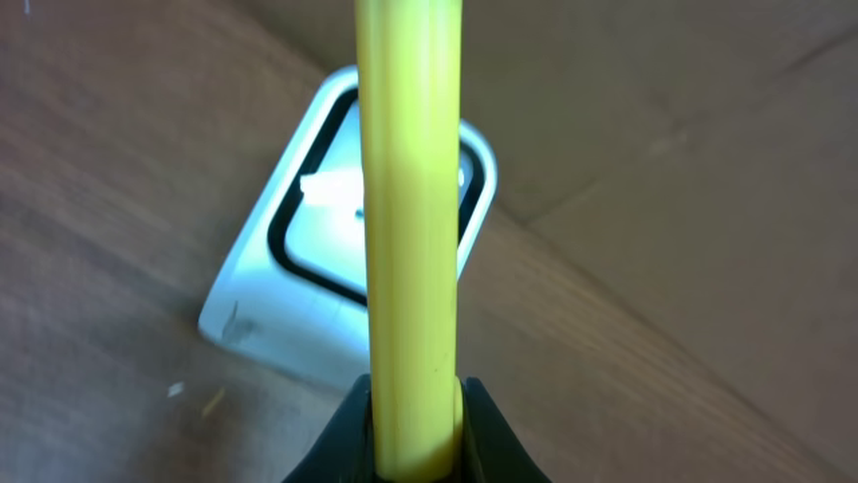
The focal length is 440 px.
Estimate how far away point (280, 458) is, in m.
0.20
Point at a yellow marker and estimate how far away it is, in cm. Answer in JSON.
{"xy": [409, 28], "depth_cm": 6.0}
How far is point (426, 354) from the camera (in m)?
0.07
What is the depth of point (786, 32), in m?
0.17
